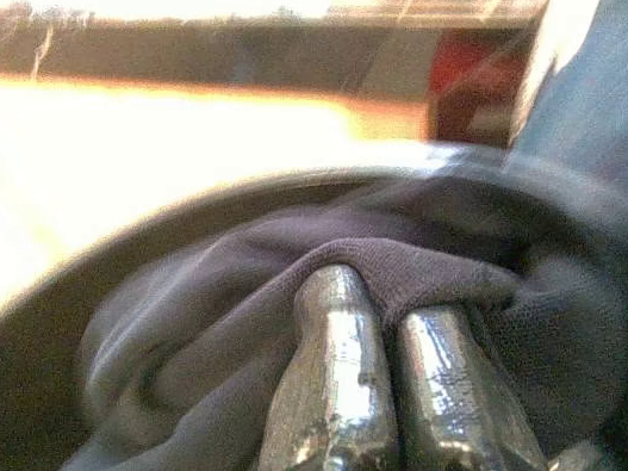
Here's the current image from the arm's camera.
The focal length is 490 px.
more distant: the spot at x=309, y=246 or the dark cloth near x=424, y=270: The spot at x=309, y=246.
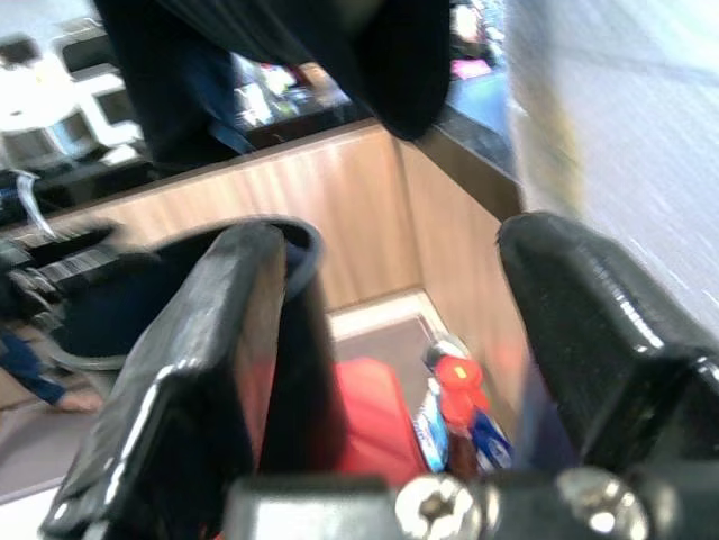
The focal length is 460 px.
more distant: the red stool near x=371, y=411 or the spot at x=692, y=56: The red stool near x=371, y=411.
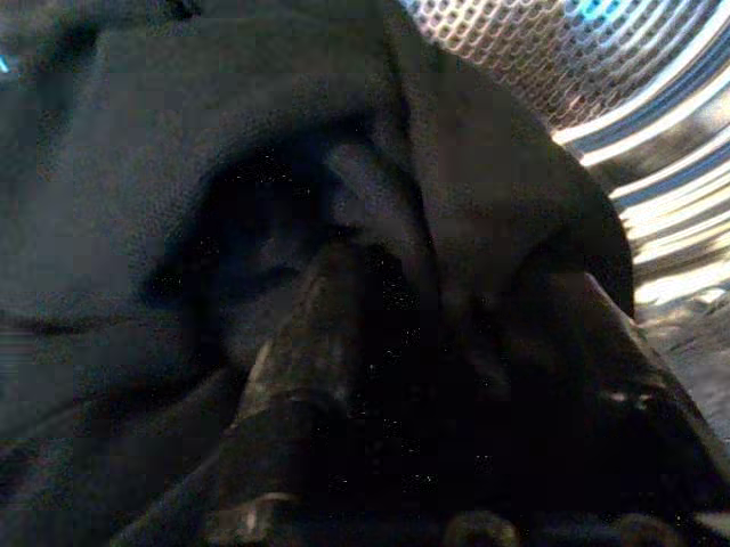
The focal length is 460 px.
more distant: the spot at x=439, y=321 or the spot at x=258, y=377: The spot at x=439, y=321.
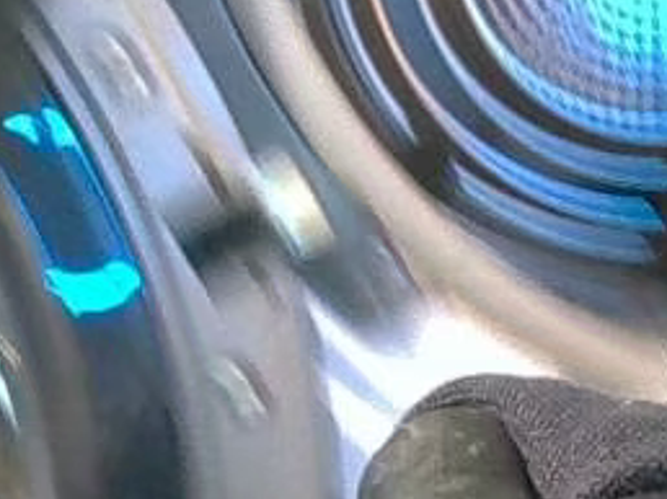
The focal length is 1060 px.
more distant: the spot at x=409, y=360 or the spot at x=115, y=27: The spot at x=409, y=360.
